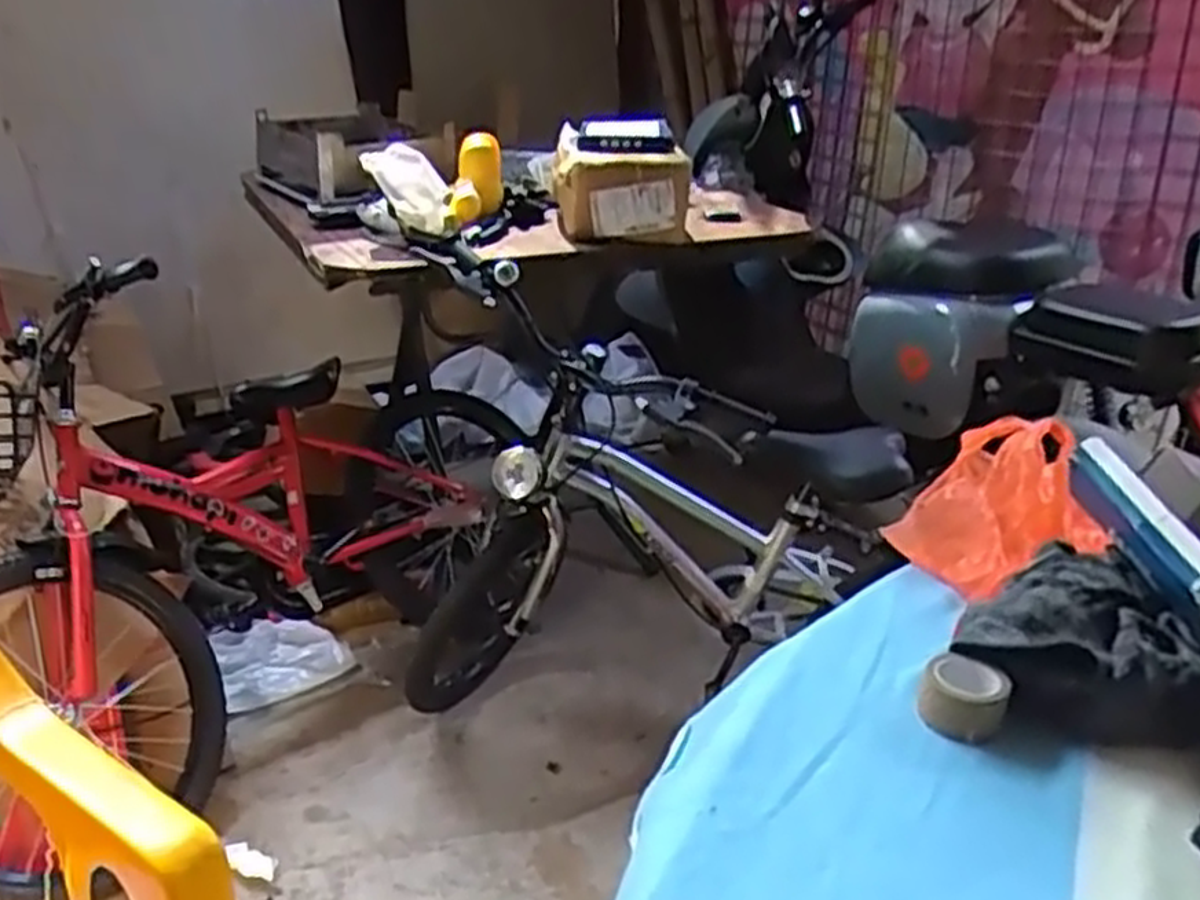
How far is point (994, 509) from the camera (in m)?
0.588
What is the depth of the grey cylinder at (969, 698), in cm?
48.4
